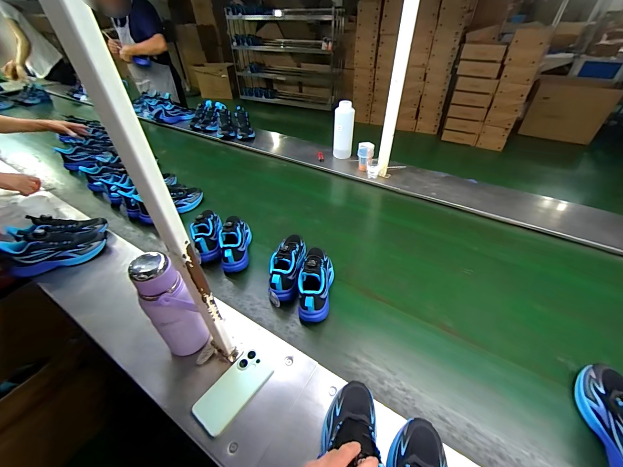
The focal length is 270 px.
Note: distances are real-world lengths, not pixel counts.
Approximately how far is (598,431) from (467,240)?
0.71 meters

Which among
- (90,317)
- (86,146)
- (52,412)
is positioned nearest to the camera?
(90,317)

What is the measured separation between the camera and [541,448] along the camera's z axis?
1.604ft

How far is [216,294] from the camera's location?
0.75 m

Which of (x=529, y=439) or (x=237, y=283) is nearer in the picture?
(x=529, y=439)

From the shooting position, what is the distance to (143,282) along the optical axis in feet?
1.51

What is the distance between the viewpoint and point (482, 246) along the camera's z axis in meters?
1.08

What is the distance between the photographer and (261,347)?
611 millimetres

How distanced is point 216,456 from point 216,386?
11.5 cm

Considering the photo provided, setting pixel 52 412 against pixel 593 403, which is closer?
pixel 593 403

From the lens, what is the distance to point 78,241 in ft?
2.67

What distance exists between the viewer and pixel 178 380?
0.59 m

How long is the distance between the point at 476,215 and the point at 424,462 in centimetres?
92.2

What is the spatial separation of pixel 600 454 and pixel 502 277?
0.64 meters

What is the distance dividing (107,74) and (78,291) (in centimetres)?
75.5

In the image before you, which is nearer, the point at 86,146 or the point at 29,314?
the point at 29,314

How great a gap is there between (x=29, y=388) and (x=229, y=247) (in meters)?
0.68

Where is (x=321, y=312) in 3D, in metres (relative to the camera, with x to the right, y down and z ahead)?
(0.024, 0.197, 0.668)

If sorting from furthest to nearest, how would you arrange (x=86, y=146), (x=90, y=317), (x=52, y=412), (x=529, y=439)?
(x=86, y=146) > (x=52, y=412) > (x=90, y=317) > (x=529, y=439)

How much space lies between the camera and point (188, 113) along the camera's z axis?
1.83 meters

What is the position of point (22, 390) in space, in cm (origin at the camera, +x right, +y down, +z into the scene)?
(-79.4, 43.1, 74.0)

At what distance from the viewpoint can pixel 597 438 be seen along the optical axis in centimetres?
49.8

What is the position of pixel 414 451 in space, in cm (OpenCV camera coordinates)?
(16.2, 34.4, 42.5)
